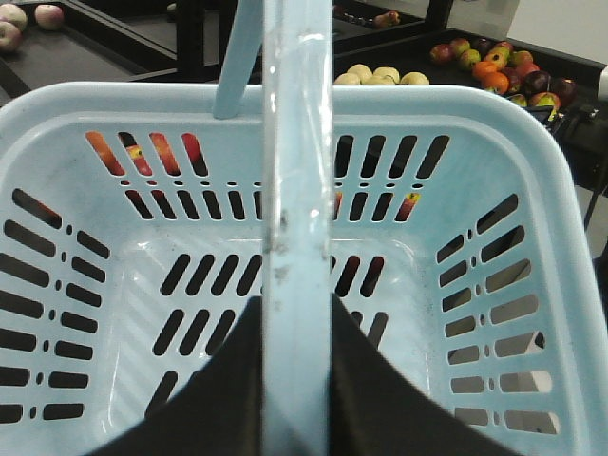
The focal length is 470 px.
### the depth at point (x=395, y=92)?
227 millimeters

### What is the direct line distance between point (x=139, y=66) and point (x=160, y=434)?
1391 millimeters

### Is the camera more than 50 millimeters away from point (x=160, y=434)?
yes

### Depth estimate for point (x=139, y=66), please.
1325 millimeters

